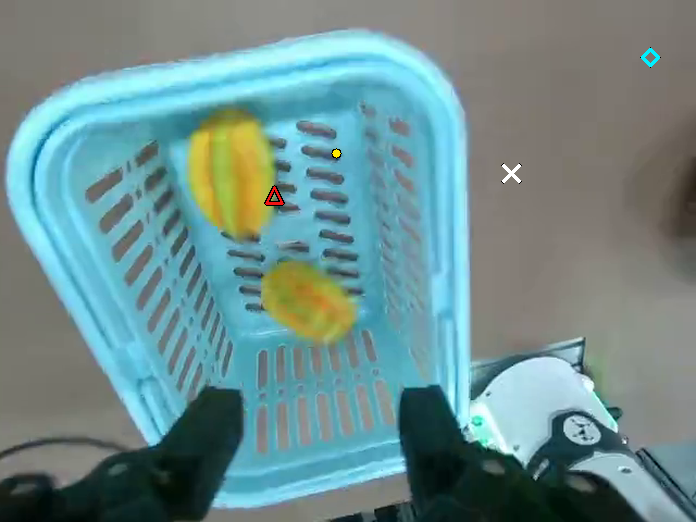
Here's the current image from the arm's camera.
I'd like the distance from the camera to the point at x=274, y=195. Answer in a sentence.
The point at x=274, y=195 lies at roughly 40.2 centimetres from the camera.
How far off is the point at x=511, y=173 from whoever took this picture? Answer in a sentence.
The camera sees the point at x=511, y=173 at a depth of 43.7 centimetres.
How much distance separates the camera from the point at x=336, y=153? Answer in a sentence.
The point at x=336, y=153 is at a depth of 39.2 centimetres.
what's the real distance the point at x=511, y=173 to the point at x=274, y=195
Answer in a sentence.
A string stretched from the point at x=511, y=173 to the point at x=274, y=195 would measure 24.5 centimetres.
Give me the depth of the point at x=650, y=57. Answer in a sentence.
Relative to the camera, the point at x=650, y=57 sits at a depth of 40.2 centimetres.
